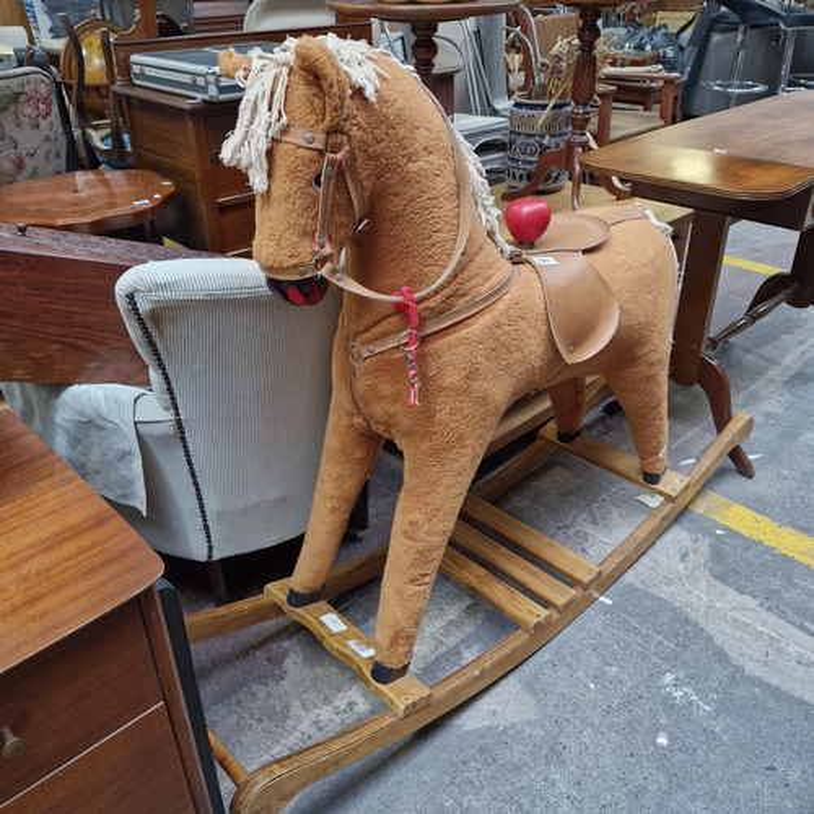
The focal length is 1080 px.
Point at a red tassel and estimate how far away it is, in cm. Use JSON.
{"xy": [409, 341], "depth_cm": 159.7}
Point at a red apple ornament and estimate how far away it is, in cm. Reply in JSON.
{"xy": [528, 220], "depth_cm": 183.2}
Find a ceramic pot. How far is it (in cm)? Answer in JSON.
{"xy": [536, 140], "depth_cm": 303.6}
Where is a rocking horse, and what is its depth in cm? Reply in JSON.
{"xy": [427, 306], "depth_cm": 159.7}
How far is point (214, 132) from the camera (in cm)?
271.9
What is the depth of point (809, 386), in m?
2.989
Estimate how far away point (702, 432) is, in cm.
275.8
